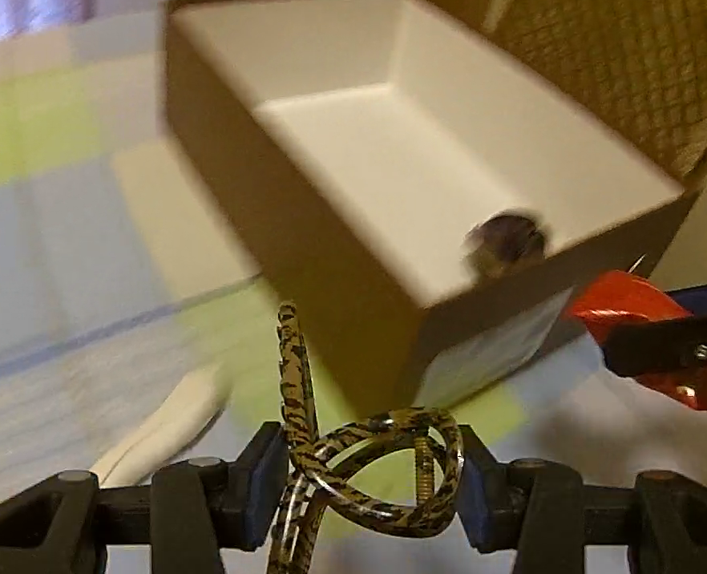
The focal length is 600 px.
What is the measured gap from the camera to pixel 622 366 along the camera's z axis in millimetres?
204

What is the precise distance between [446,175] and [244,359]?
25.7cm

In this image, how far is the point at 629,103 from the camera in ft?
2.570

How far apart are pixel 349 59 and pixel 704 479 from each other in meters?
0.473

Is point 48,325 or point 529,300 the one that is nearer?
point 529,300

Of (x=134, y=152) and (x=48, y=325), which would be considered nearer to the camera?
(x=48, y=325)

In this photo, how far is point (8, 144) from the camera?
439 mm

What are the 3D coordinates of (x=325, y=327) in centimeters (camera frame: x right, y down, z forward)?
(-1.5, 2.2, 31.9)

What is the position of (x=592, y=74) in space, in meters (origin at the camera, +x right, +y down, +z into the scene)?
(0.362, -0.324, 0.820)

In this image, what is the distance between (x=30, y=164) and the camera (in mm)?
427

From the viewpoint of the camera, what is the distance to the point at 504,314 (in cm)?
28.1

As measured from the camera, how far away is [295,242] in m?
0.319

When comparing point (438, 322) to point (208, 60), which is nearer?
point (438, 322)

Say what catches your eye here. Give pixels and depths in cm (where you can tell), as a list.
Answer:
- coiled leopard-print cord (373, 471)
- checked desk (5, 231): 37.4 cm

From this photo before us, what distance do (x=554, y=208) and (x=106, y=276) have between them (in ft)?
1.130

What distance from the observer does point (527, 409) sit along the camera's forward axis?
0.350 metres

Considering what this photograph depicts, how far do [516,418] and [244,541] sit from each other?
0.272 meters

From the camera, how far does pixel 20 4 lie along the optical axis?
121.7cm
